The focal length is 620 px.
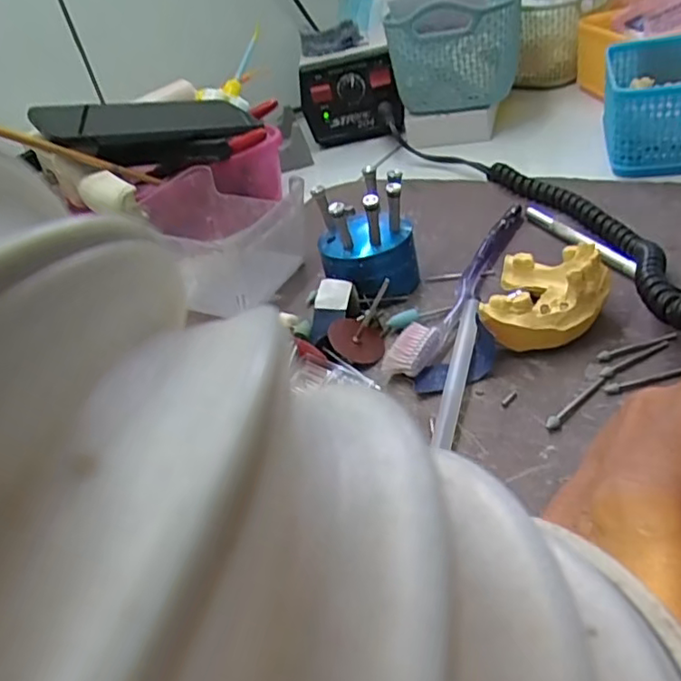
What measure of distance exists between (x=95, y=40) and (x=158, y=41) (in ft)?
0.239

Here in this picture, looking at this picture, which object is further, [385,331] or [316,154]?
[316,154]

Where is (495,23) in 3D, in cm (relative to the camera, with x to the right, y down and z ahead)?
(12.8, -26.1, 50.6)

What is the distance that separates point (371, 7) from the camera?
2.548 feet

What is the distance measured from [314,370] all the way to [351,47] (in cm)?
42.8

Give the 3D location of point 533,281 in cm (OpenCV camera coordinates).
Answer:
(11.0, -3.4, 35.1)

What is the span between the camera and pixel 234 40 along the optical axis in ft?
2.262

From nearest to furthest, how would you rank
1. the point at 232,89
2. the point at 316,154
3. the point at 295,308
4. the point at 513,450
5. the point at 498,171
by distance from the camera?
1. the point at 513,450
2. the point at 295,308
3. the point at 498,171
4. the point at 232,89
5. the point at 316,154

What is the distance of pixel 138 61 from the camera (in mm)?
724

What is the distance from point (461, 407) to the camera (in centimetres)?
29.4

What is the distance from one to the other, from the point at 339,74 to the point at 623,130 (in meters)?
0.280

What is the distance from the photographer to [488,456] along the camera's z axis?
266mm

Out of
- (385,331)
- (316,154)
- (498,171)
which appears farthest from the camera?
(316,154)

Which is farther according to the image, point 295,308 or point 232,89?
point 232,89

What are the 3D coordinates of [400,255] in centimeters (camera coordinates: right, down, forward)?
(3.6, -5.0, 36.6)

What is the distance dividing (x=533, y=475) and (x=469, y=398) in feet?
0.185

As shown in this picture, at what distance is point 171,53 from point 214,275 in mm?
456

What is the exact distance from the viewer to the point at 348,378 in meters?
0.319

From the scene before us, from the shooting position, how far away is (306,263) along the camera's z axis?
1.468 ft

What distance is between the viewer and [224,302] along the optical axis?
38.8 cm

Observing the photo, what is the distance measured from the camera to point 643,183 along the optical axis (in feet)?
1.441

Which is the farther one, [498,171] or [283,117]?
[283,117]

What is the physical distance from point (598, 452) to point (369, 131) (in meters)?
0.534
